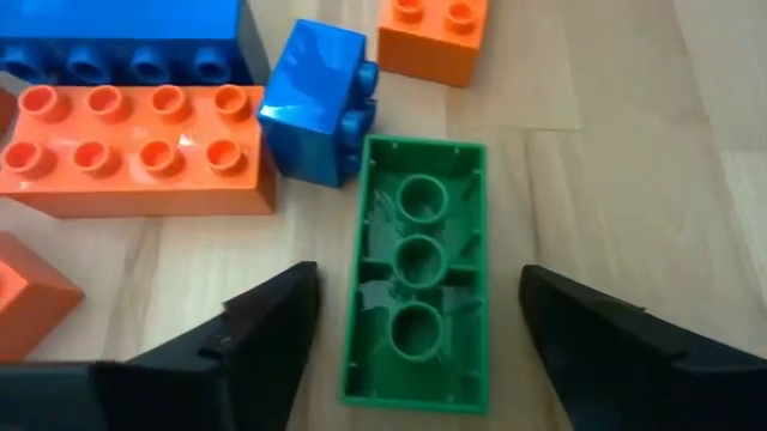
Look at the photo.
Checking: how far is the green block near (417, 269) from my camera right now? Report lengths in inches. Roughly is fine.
4 in
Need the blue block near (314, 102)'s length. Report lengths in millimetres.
40 mm
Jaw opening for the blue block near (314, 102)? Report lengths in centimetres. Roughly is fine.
3 cm
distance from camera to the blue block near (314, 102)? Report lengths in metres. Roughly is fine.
0.09 m
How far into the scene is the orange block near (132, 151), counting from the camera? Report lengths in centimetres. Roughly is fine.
9 cm
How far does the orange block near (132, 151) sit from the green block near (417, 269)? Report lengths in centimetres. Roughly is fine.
7 cm
